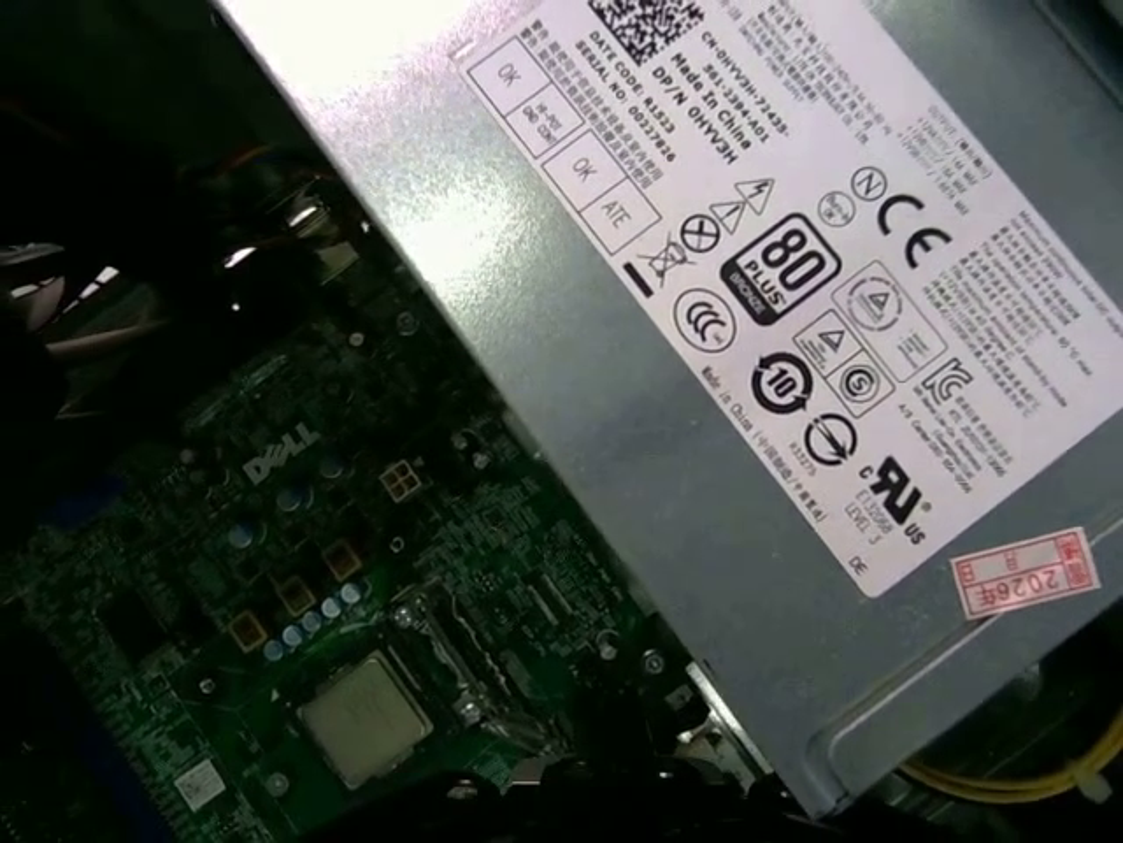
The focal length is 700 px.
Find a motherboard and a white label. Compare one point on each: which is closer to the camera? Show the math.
Motherboard: pixel (325, 596), depth ~ 21.8 cm
White label: pixel (864, 290), depth ~ 7.9 cm
Comparison: 7.9 < 21.8
Closer: white label
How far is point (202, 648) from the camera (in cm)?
21.9
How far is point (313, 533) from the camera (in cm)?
22.1
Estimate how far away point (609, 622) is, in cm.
21.7
